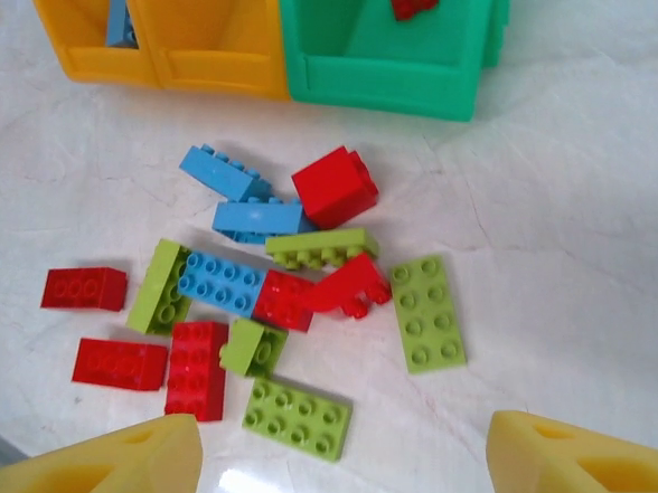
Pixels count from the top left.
teleop check: sideways distance from claw to the blue brick?
Answer: left by 19.0 cm
Can you tell me the distance from the gripper's fingers to the lime plate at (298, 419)?
Answer: approx. 17.5 cm
Report the distance the blue brick lies ahead of the fingertips along the gripper's heading.
Answer: approx. 36.5 cm
